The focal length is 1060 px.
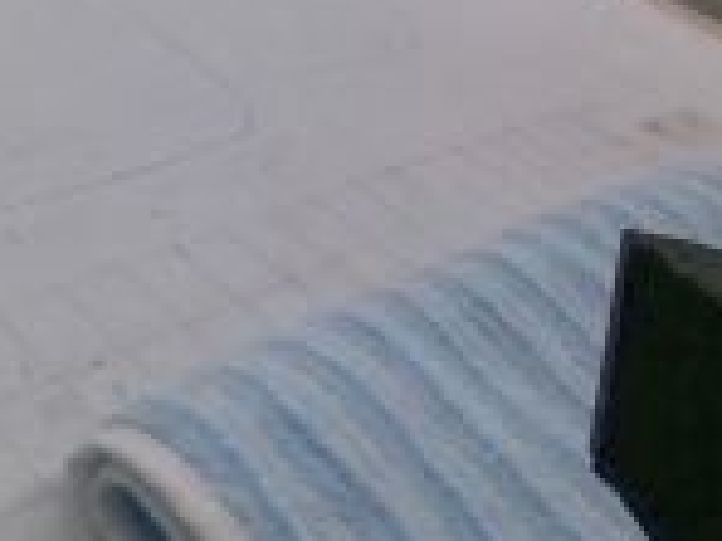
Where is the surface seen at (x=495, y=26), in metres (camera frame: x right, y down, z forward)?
(0.057, -0.111, 0.500)

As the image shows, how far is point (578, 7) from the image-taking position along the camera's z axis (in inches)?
22.46

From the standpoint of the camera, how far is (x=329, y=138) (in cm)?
35.6

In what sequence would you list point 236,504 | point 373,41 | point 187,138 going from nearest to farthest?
1. point 236,504
2. point 187,138
3. point 373,41

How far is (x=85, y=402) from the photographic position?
0.220 metres

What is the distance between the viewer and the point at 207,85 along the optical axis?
357mm

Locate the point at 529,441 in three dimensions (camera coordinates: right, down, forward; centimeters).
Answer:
(3.5, 3.8, 24.8)

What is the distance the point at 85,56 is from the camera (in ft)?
1.132

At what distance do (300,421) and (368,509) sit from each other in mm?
20

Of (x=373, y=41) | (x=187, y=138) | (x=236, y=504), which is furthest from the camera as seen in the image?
(x=373, y=41)

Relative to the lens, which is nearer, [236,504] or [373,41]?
[236,504]

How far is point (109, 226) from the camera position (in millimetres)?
272

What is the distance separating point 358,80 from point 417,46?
0.057m

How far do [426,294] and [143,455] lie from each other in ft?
0.331

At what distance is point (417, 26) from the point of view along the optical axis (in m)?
0.468

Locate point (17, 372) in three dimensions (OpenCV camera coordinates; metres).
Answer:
(-0.074, 0.022, 0.219)

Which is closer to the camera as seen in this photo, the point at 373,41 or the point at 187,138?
the point at 187,138

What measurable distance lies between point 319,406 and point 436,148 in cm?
18.0

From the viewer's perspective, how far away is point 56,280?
0.248 metres

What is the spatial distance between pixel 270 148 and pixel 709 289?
25.0 centimetres

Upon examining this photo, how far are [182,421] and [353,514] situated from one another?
0.035m

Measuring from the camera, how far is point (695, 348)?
97 mm
